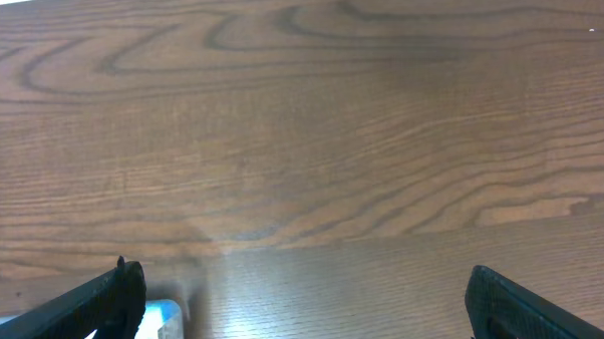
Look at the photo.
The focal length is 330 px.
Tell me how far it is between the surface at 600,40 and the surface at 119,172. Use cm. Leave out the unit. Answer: 58.1
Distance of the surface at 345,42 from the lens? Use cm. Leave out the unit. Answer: 39.0
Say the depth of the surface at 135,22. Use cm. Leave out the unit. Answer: 40.9
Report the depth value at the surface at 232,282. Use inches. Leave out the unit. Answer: 14.1
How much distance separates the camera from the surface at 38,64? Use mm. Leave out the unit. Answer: 409
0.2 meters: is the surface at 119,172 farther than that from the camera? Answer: yes
